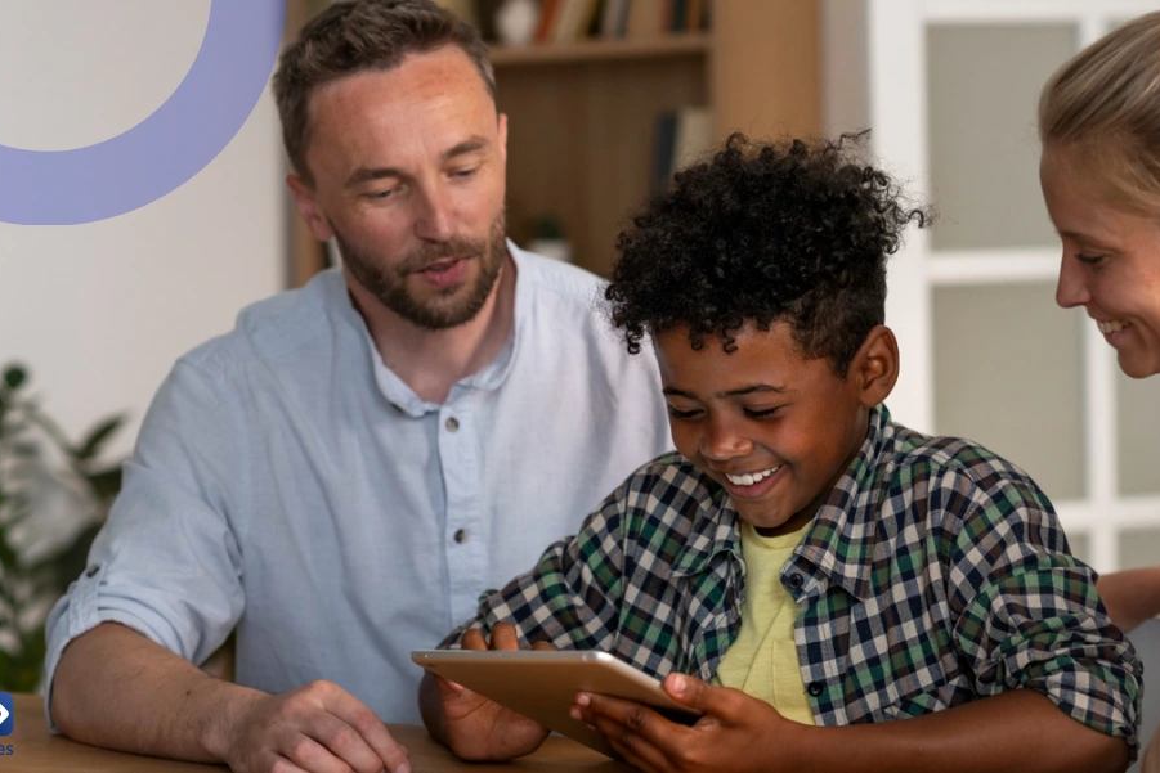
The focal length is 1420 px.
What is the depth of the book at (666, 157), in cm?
320.5
